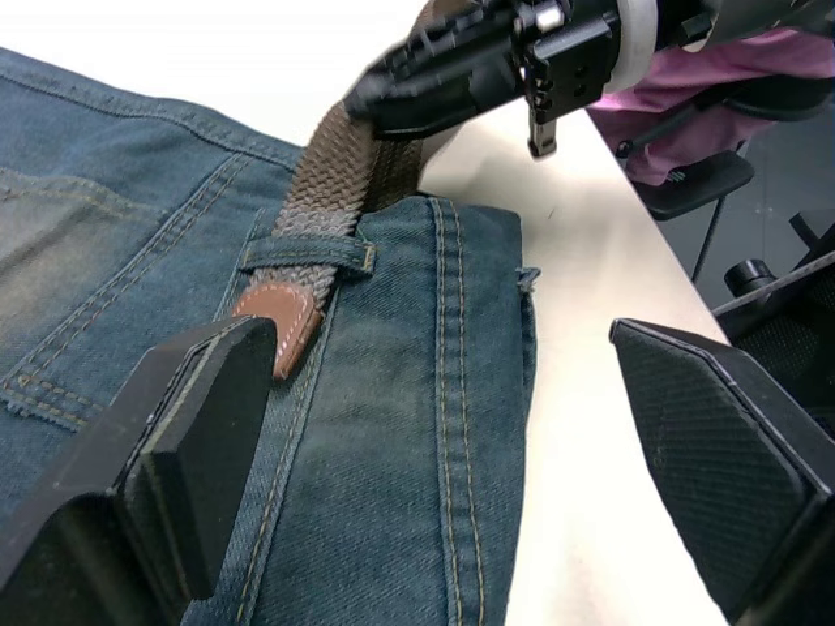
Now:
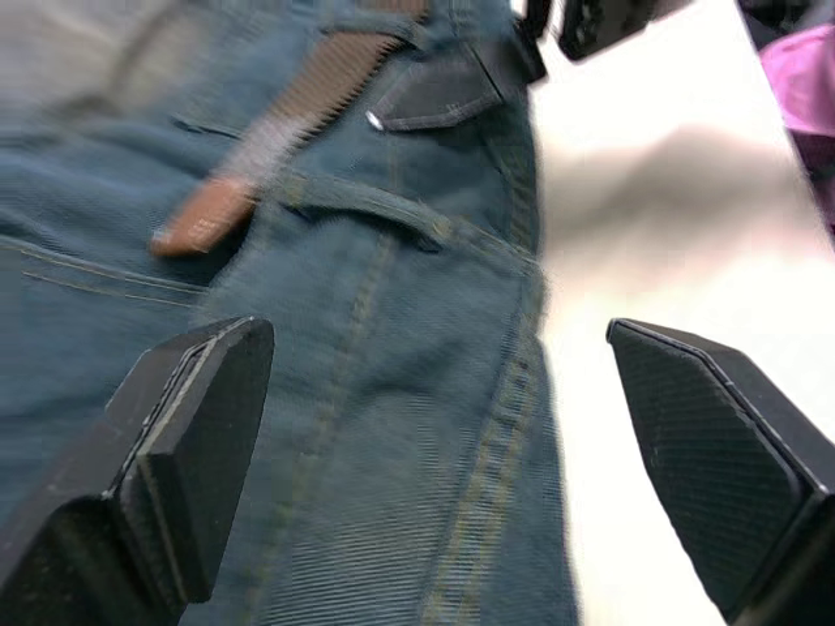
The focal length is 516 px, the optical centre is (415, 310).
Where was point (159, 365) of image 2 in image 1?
on the gripper
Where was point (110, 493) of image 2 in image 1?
on the gripper
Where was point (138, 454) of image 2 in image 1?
on the gripper
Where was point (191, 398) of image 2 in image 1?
on the gripper
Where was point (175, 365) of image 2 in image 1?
on the gripper
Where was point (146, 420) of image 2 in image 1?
on the gripper
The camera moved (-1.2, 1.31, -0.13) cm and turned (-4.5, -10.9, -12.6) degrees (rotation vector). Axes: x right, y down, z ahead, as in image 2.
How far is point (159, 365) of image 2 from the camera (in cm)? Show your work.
Same point in image 1: it moves with the camera, so can't triangulate
Depth by eye ~ 7.2 cm
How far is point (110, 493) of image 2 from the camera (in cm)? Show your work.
Same point in image 1: it moves with the camera, so can't triangulate
Depth by eye ~ 5.4 cm
